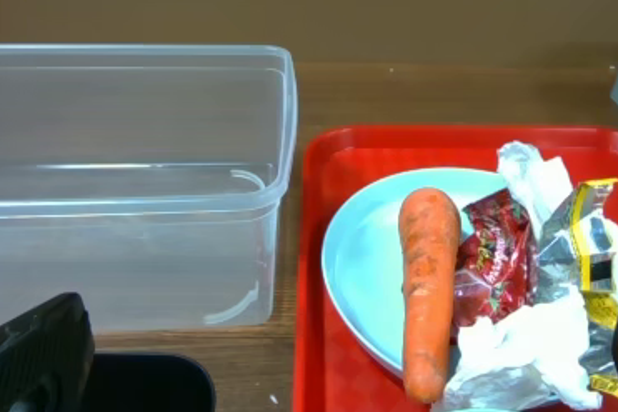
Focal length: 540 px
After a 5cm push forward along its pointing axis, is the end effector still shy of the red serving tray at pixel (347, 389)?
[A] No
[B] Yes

B

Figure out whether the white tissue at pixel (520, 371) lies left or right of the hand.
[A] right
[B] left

A

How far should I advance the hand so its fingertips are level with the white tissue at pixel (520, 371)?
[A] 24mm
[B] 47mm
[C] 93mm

C

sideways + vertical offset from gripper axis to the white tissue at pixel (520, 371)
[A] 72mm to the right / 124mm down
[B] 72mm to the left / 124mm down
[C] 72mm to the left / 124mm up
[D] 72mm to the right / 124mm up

A

